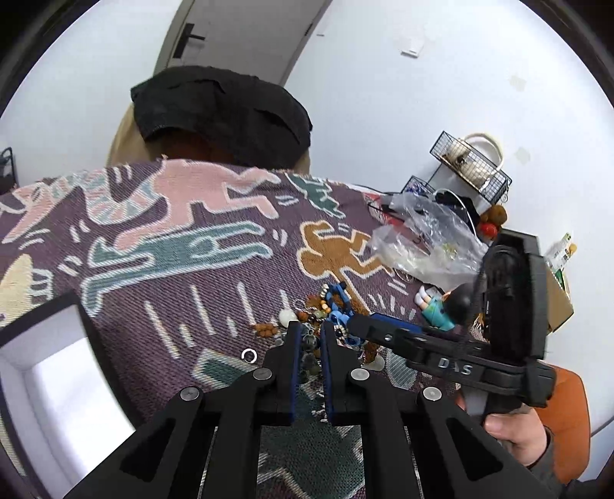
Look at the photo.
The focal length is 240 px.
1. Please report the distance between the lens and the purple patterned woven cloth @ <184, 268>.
about 21.4 cm
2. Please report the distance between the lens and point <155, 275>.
about 19.3 cm
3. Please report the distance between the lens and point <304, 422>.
about 16.4 cm
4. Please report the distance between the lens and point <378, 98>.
about 83.4 cm
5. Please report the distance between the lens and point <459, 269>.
about 34.7 cm
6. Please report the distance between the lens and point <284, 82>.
about 126.4 cm
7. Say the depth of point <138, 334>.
about 15.1 cm
